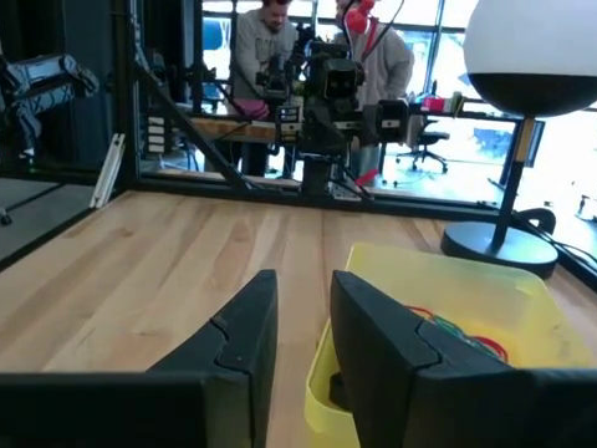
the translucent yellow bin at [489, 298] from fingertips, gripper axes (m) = right: 0.216, down: 0.168 and forward: 0.272
